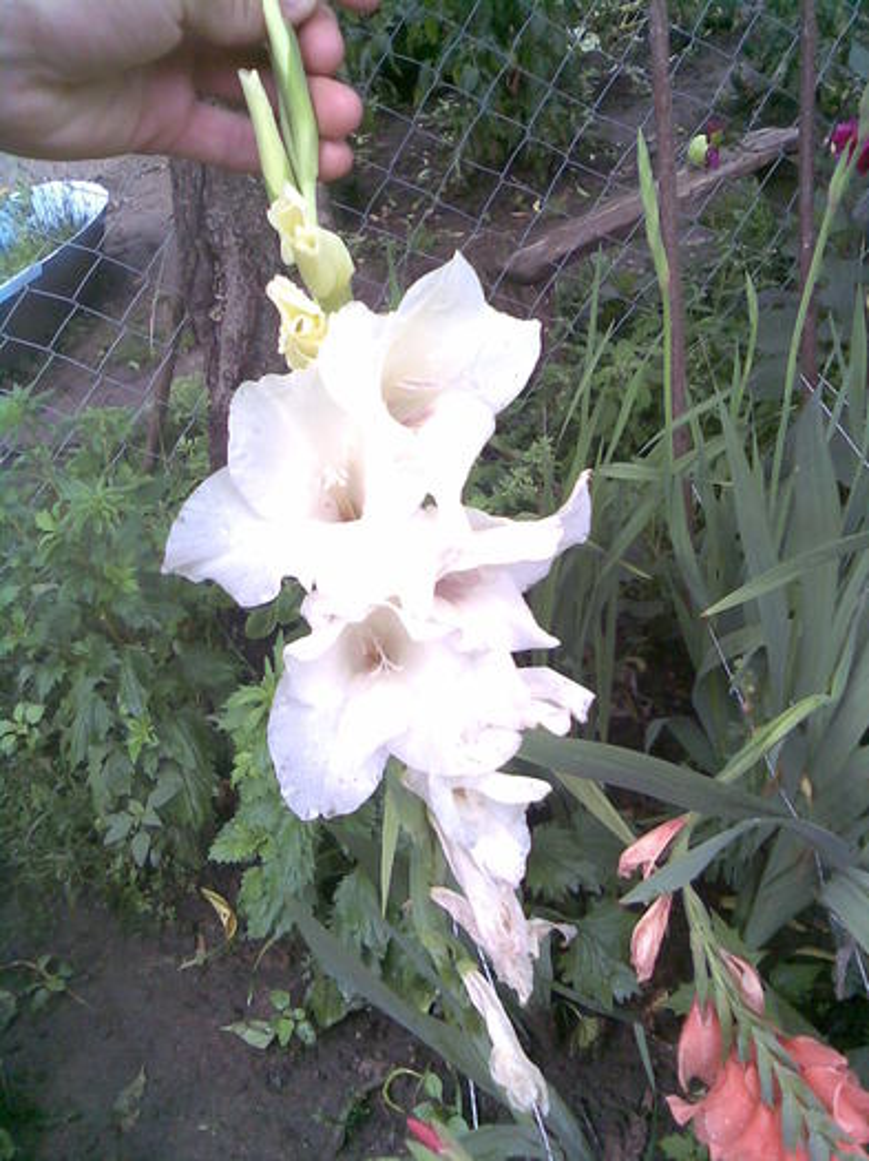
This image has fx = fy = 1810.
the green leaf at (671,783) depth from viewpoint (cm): 121.9
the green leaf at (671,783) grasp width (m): 0.025
